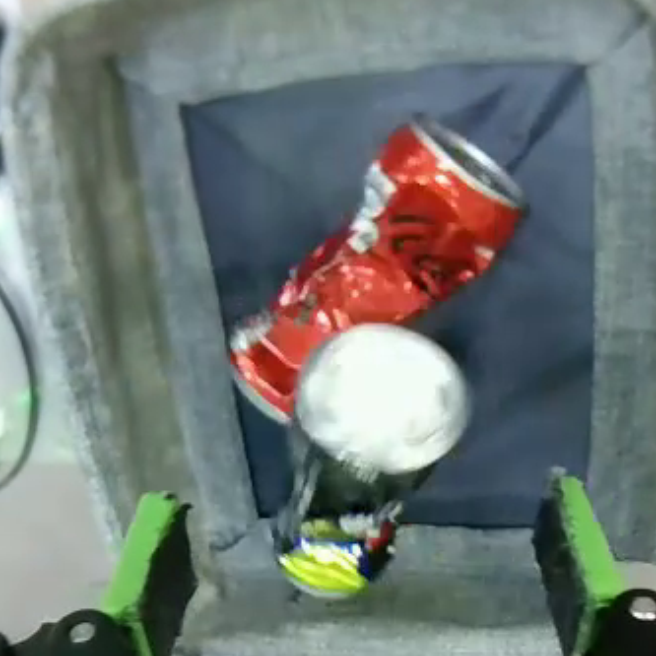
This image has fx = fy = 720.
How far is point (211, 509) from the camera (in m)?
0.353
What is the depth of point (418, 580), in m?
0.333
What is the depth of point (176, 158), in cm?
28.7
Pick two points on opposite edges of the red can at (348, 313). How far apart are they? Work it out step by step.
Actual size ≈ 13.3 cm
Opposite edges: (268, 413), (480, 151)
Size in pixels = √((480 - 268)² + (413 - 151)²) = 337 px
